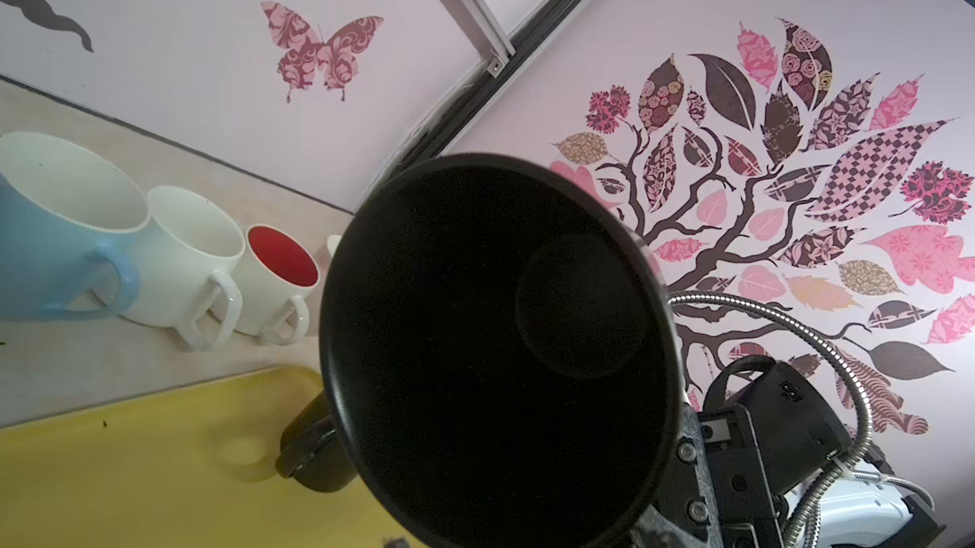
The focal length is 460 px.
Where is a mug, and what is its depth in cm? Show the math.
Position in the image: (50, 219)
Endpoints: (35, 320), (60, 139)
Size in the image = √((60 - 35)² + (320 - 139)²) = 183 px
Physical size ≈ 12.0 cm
Depth = focal length × physical size / size in the image = 460 × 12.0 / 183 = 30.2 cm
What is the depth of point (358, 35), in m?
0.723
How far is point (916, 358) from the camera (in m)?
0.649
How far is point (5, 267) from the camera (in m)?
0.290
